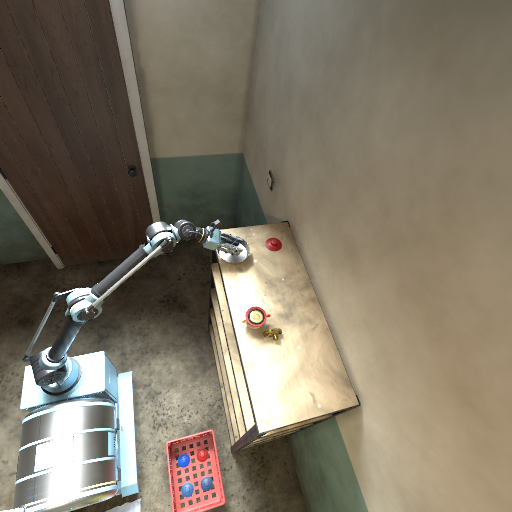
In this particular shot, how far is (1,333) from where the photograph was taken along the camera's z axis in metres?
2.393

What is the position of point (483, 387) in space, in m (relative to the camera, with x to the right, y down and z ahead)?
(0.487, 0.282, 0.689)

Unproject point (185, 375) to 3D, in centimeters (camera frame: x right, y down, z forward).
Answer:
(-52.6, 89.2, 240.3)

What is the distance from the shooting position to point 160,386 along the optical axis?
2.338 m

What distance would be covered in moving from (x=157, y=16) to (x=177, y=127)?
610 mm

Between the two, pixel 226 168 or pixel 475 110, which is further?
pixel 226 168

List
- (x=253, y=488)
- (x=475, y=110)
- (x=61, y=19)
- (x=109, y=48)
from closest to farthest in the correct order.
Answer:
1. (x=475, y=110)
2. (x=61, y=19)
3. (x=109, y=48)
4. (x=253, y=488)

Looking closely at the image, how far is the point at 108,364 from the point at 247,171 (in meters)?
1.541

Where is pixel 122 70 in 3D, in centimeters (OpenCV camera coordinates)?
(-67.0, -93.0, 161.4)

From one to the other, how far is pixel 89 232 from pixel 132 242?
343 mm

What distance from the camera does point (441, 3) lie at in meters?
0.659

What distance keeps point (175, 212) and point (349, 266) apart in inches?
74.91

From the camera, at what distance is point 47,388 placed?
1574mm

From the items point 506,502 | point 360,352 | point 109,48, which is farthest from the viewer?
point 109,48

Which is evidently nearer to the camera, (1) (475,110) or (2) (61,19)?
(1) (475,110)

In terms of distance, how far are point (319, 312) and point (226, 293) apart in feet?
1.347

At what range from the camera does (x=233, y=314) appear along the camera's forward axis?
4.378 ft

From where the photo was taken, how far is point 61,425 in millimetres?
1549

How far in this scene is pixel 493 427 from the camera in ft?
2.229

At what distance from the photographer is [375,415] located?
1.118 meters

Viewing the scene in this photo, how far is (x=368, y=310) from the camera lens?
1069 millimetres

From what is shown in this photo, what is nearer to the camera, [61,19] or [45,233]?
[61,19]

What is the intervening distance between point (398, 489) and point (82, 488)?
4.402ft
